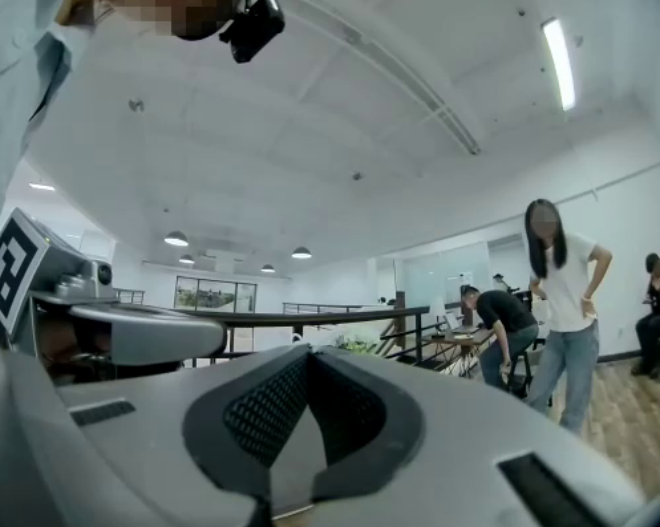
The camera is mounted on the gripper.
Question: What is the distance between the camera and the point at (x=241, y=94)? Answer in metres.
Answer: 1.932 m or so.

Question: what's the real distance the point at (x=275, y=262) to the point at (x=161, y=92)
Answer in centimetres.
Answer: 607.5 cm or so.

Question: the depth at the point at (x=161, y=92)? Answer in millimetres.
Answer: Looks like 1543 mm.

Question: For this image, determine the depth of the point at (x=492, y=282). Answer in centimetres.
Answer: I'd say 390.0 cm.

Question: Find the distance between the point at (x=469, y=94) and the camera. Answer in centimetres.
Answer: 180.3 cm from the camera.

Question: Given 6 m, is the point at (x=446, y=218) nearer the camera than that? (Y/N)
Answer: Y

